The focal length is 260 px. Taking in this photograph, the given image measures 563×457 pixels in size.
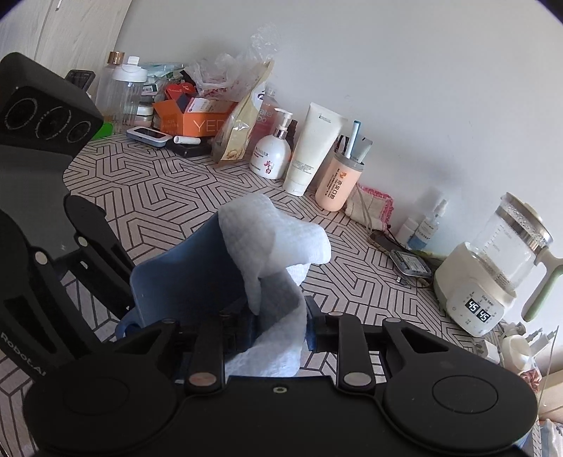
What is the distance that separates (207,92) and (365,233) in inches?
17.24

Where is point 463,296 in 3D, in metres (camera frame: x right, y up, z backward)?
(0.294, -0.081, -0.338)

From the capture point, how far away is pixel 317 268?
0.348m

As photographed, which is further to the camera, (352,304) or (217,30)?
(217,30)

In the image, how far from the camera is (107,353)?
6.2cm

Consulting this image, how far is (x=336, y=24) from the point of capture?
43.6 centimetres

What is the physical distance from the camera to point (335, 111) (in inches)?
20.79

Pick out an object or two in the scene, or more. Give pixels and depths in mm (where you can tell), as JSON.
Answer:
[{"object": "container", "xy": [183, 278], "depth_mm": 137}, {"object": "white paper towel", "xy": [278, 236]}, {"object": "orange box", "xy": [192, 121], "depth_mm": 485}, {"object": "pump bottle", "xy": [273, 155], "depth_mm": 502}, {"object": "white tube", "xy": [310, 151], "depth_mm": 471}, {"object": "peach cup", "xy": [338, 183], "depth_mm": 474}]

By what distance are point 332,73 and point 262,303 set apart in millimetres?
582

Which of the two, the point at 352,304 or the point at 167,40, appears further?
the point at 167,40

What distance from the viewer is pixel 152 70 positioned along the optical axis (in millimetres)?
466

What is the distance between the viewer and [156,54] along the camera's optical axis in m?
0.664

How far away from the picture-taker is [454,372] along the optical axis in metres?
0.050

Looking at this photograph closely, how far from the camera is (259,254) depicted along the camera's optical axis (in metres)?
0.108

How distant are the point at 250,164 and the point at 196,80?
21.0 centimetres

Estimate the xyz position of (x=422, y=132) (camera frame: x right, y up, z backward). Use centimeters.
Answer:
(30.4, 24.1, -45.9)

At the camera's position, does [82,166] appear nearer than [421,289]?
Yes

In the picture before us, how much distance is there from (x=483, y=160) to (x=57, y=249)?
0.657 m
